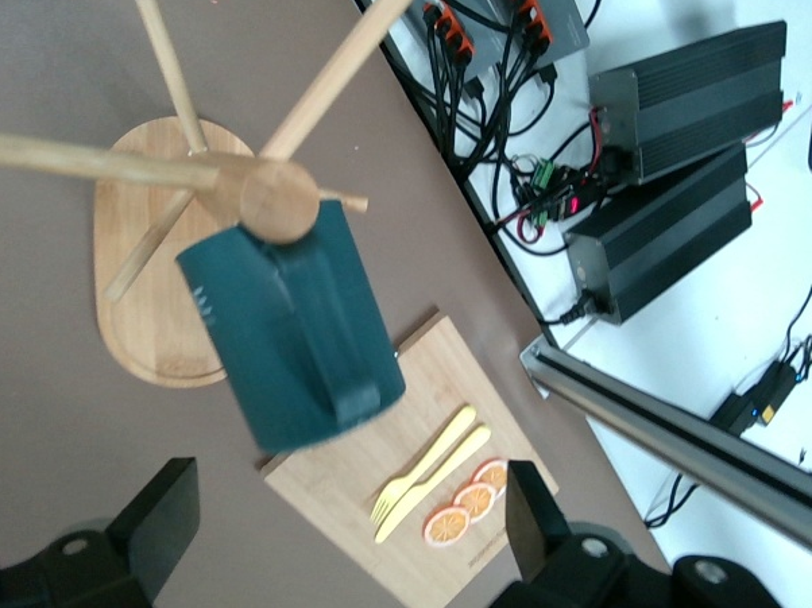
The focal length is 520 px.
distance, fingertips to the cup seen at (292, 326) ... 5 centimetres
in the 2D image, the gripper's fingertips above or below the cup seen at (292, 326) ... below
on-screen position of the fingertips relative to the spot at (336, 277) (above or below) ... below
